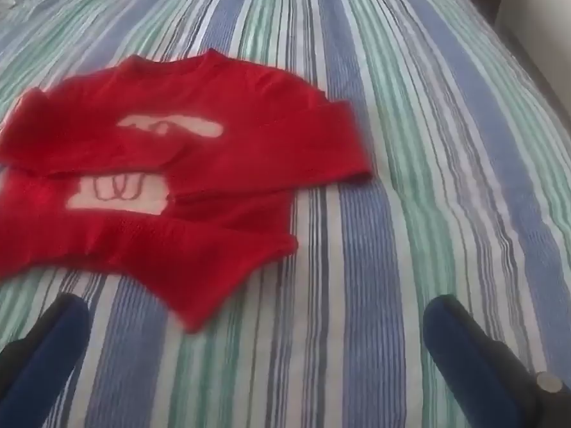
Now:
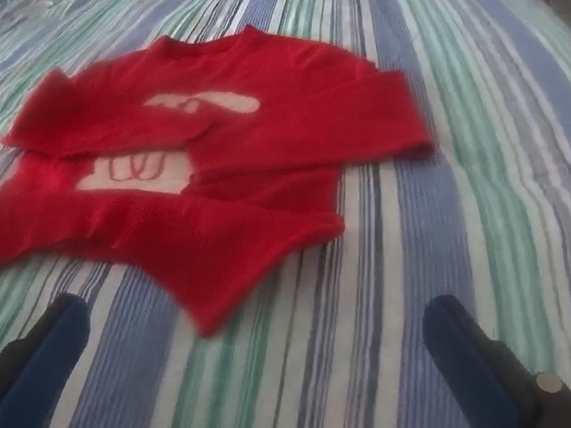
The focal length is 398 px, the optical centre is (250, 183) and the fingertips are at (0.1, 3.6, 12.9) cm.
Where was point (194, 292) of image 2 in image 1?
[180, 299]
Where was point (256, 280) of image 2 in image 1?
[230, 290]
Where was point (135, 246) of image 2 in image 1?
[128, 262]
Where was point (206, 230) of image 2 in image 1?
[187, 249]
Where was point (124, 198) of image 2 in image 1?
[114, 219]
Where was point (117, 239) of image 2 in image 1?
[112, 256]
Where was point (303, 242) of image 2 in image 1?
[266, 259]
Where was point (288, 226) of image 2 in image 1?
[253, 245]
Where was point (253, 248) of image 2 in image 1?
[226, 264]
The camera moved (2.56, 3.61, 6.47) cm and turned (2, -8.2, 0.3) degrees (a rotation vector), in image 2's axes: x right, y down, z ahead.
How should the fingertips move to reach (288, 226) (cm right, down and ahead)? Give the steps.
Match in image 1: (253, 245)
Lens distortion: small
Corrected for the turn = (253, 245) rotated by (-2, 8.2, -0.3) degrees = (311, 260)
Shift in y = 260 - 226 = 34 px
Pixels from centre = 260 - 183 = 77 px
Depth = (focal length × move down - pixels from centre × move ahead) / shift = (398 × 3.61 - 77 × 6.47) / 34 = (1436.78 - 498.19) / 34 = 938.59 / 34 = 27.6 cm
Right of the camera = (x - centre x) × depth / focal length = (288 - 250) × 27.6 / 398 = 2.6 cm
Down from the camera = (y - centre y) × depth / focal length = (226 - 183) × 27.6 / 398 = 3.0 cm
From the fingertips = (right, down, depth) - fingertips = (2.6, 3.0, 27.6) - (0.1, 3.6, 12.9) = (2.5, -0.6, 14.7) cm
Would the fingertips close on that exact spot? no
